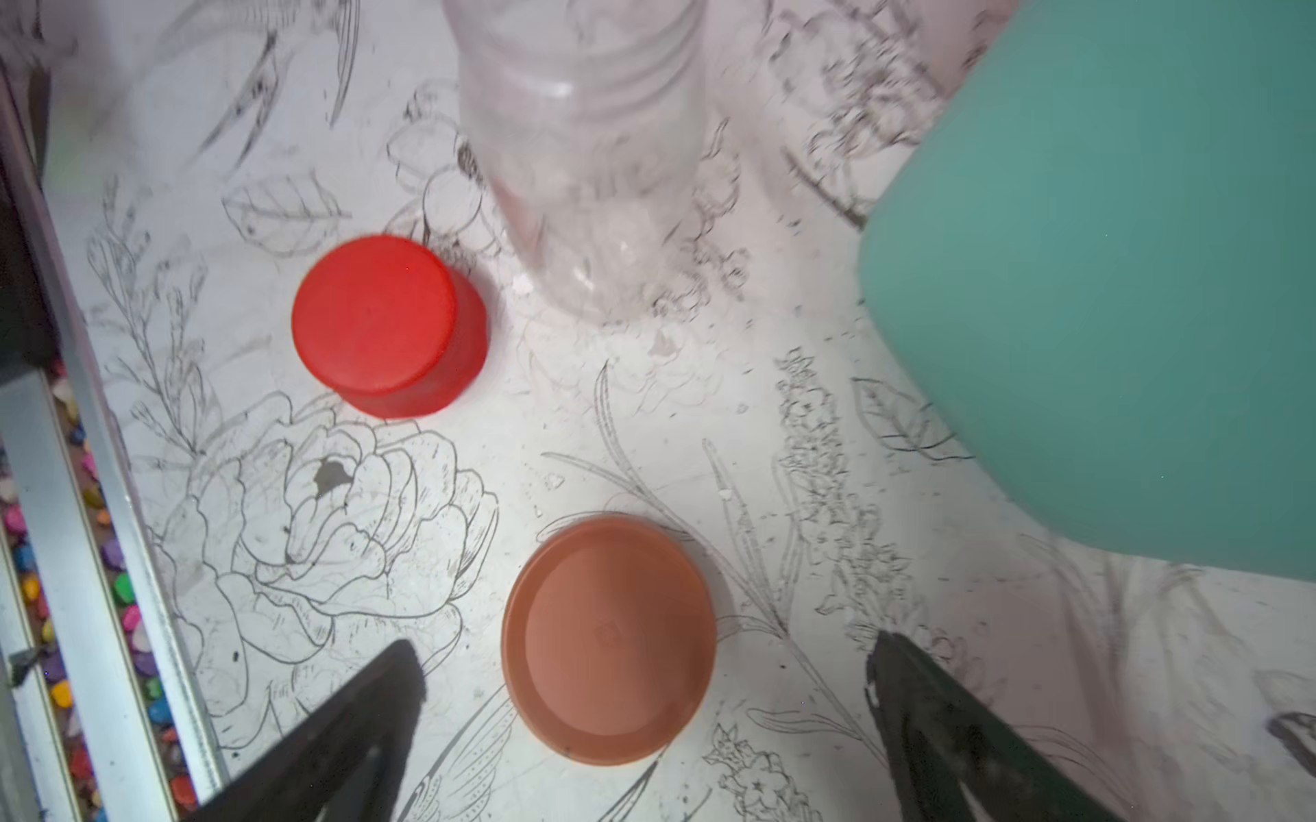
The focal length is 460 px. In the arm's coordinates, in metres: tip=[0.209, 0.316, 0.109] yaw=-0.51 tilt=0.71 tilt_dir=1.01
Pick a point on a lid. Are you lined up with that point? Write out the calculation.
Lid: at (610, 623)
Where the gripper would land if lowered straight down: (637, 601)
Offset right in the picture ~ -0.010 m
Offset up in the picture ~ -0.007 m
Picture right, in the arm's axes = (cos(yaw), sin(yaw)) = (cos(-0.51), sin(-0.51)) = (0.873, -0.488)
Picture up, in the arm's axes = (-sin(yaw), cos(yaw)) = (0.488, 0.873)
Move = offset right * picture right + offset up * picture up = -0.010 * (0.873, -0.488) + (-0.007) * (0.488, 0.873) = (-0.012, -0.001) m
New position = tip + move = (0.209, 0.316) + (-0.012, -0.001) = (0.197, 0.315) m
Distance to move = sqrt((-0.012)**2 + (-0.001)**2) = 0.012 m
Lined up (within 0.02 m)? 0.012 < 0.02, so yes
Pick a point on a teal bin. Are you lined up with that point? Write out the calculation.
Teal bin: at (1090, 252)
Where the gripper would land if lowered straight down: (637, 601)
Offset right in the picture ~ 0.116 m
Offset up in the picture ~ 0.094 m
Picture right, in the arm's axes = (cos(yaw), sin(yaw)) = (cos(-0.51), sin(-0.51)) = (0.873, -0.488)
Picture up, in the arm's axes = (-sin(yaw), cos(yaw)) = (0.488, 0.873)
Move = offset right * picture right + offset up * picture up = 0.116 * (0.873, -0.488) + 0.094 * (0.488, 0.873) = (0.147, 0.025) m
New position = tip + move = (0.209, 0.316) + (0.147, 0.025) = (0.356, 0.341) m
Distance to move = sqrt(0.147**2 + 0.025**2) = 0.149 m
Lined up (within 0.02 m)? 0.149 >= 0.02, so no
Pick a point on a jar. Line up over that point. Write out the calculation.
Jar: at (578, 75)
Where the gripper would land if lowered straight down: (637, 601)
Offset right in the picture ~ -0.017 m
Offset up in the picture ~ 0.115 m
Picture right, in the arm's axes = (cos(yaw), sin(yaw)) = (cos(-0.51), sin(-0.51)) = (0.873, -0.488)
Picture up, in the arm's axes = (-sin(yaw), cos(yaw)) = (0.488, 0.873)
Move = offset right * picture right + offset up * picture up = -0.017 * (0.873, -0.488) + 0.115 * (0.488, 0.873) = (0.041, 0.109) m
New position = tip + move = (0.209, 0.316) + (0.041, 0.109) = (0.250, 0.425) m
Distance to move = sqrt(0.041**2 + 0.109**2) = 0.116 m
Lined up already (within 0.02 m)? 0.116 >= 0.02, so no
